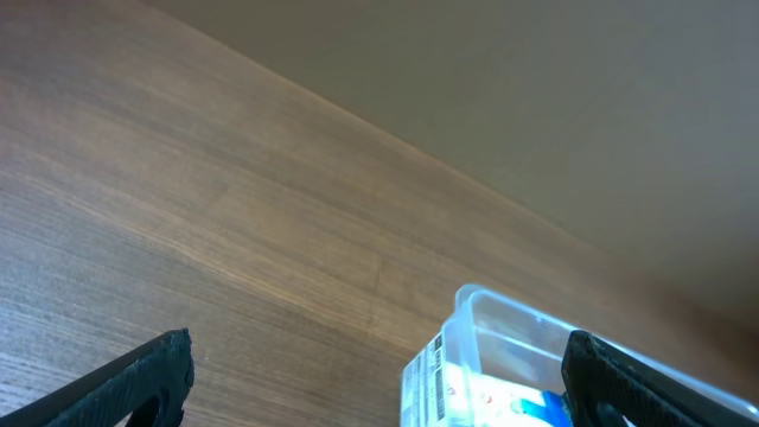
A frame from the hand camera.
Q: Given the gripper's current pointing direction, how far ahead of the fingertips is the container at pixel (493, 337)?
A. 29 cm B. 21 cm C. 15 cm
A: C. 15 cm
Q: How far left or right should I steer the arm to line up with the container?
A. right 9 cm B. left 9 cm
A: A. right 9 cm
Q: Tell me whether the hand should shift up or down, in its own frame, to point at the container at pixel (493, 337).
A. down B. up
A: A. down
